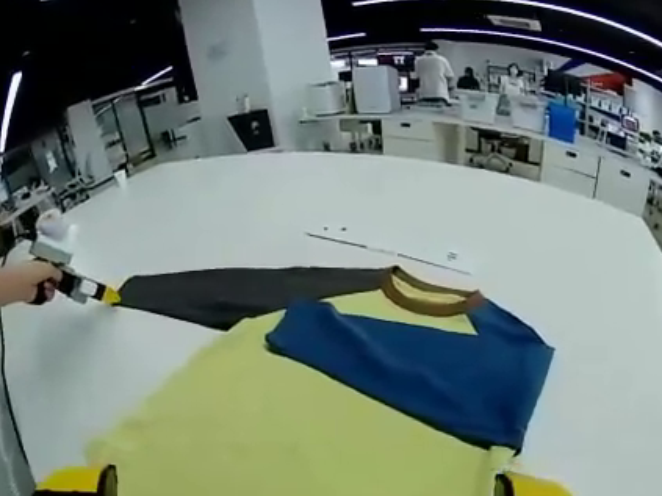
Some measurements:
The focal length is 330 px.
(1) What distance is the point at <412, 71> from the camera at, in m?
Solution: Around 4.47 metres.
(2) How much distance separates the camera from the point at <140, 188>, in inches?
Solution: Around 51 inches.
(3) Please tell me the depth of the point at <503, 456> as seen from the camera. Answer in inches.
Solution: Around 8 inches.
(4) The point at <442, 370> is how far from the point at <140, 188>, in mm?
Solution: Around 1438 millimetres.
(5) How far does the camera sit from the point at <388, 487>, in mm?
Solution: Around 200 millimetres.
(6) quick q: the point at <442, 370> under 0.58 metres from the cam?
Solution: Yes.
